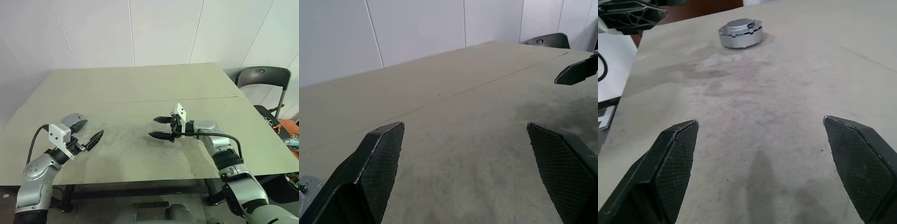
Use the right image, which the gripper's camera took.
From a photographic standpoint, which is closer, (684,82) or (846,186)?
(846,186)

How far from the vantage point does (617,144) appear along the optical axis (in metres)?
0.227

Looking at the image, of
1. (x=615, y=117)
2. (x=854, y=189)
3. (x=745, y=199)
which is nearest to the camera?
(x=854, y=189)

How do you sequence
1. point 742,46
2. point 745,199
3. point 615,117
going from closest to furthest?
point 745,199
point 615,117
point 742,46

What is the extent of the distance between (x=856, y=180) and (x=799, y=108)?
15.0 cm

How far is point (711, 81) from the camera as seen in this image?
0.999 feet

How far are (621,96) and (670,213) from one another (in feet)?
1.074

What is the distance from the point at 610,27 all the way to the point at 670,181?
0.755 feet

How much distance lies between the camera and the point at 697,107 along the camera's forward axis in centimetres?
25.7

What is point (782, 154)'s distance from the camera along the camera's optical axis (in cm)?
17.4

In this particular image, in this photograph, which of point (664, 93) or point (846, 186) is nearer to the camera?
point (846, 186)

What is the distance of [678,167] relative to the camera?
0.073m

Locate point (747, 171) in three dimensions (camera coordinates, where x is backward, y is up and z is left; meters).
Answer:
(-0.168, -0.054, -0.002)

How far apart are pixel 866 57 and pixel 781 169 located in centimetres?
23.0

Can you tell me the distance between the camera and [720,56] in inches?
14.52

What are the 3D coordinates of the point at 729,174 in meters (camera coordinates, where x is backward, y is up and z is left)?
(-0.168, -0.057, 0.013)

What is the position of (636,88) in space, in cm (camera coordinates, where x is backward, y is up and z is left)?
(-33.4, 4.2, 19.8)

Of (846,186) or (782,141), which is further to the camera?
(782,141)

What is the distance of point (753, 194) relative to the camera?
0.493 ft

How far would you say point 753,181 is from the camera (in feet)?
0.521

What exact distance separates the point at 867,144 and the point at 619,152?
0.813 ft

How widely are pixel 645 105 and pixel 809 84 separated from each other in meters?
0.248

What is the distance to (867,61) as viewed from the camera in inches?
10.42
